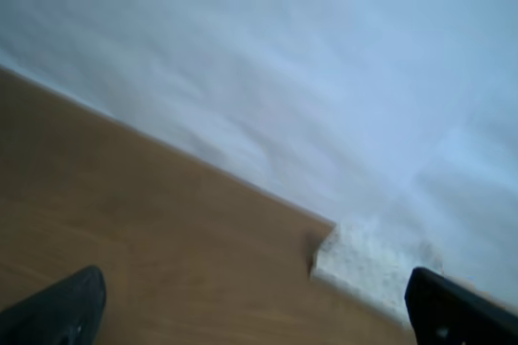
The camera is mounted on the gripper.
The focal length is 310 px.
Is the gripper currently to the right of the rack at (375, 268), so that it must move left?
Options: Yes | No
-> No
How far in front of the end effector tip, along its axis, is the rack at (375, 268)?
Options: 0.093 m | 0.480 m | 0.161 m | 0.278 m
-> 0.278 m
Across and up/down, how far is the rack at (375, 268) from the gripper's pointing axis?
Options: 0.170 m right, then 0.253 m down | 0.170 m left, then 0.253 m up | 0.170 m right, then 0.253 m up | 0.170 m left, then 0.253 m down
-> 0.170 m right, then 0.253 m down
